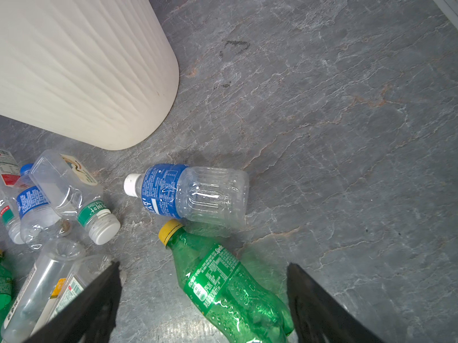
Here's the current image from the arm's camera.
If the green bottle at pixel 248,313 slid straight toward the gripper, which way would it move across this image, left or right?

left

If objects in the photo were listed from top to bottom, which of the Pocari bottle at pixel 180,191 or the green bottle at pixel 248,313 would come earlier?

the Pocari bottle

